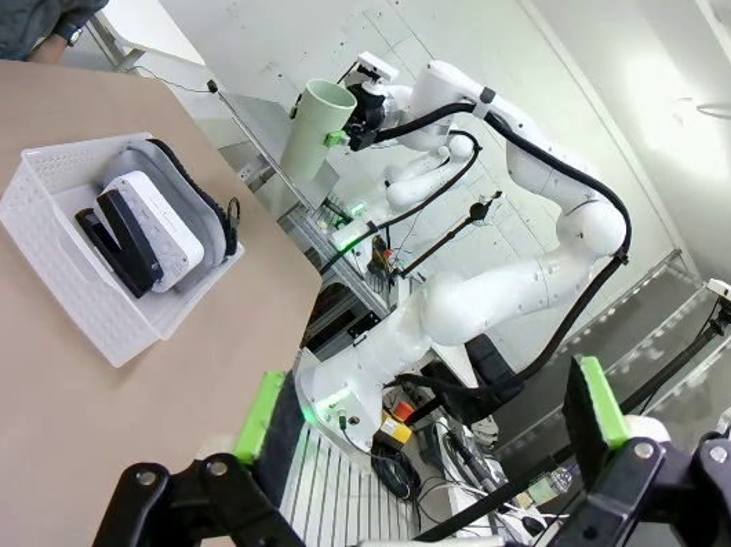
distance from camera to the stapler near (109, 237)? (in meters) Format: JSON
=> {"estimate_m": 0.48}
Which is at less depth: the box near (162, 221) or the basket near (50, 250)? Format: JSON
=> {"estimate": "basket"}
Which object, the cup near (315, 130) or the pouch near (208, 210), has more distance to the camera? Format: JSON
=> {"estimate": "cup"}
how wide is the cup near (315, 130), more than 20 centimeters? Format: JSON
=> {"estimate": false}
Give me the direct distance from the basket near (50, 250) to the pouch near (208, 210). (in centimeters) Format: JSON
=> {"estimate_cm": 22}
